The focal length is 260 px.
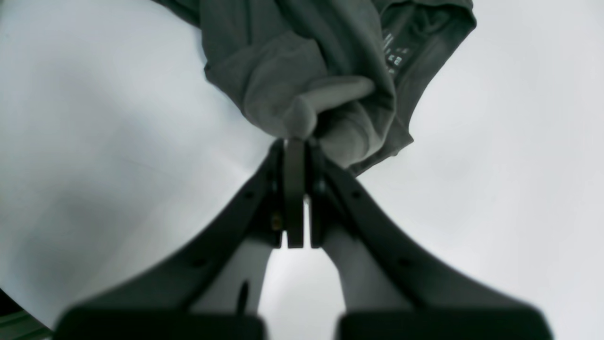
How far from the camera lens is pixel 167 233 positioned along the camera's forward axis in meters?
0.23

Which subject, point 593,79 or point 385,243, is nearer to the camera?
point 385,243

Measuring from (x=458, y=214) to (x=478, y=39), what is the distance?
20.3 centimetres

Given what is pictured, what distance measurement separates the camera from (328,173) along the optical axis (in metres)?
0.10

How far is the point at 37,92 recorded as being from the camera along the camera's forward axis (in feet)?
0.80

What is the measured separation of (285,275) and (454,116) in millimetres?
238

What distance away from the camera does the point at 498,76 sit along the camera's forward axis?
0.945ft

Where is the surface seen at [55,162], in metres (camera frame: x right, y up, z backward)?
(-0.228, 0.007, -0.236)

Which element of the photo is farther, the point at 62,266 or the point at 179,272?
the point at 62,266

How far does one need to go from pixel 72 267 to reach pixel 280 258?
18.1 centimetres

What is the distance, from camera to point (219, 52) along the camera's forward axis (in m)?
0.22

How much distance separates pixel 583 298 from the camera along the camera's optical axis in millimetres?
256

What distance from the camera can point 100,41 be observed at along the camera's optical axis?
258 mm

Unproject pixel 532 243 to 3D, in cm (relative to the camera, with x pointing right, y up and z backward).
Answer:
(23.5, -7.4, -26.1)

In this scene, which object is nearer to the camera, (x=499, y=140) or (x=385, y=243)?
(x=385, y=243)

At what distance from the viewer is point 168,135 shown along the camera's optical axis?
0.815 ft

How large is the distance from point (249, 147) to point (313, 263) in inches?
4.95

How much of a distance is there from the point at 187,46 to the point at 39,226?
0.704 ft

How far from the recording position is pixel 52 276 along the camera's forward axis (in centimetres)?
22.1

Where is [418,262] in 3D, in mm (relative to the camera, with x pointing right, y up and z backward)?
(26, -20, -57)

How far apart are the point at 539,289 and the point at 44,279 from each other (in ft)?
1.51
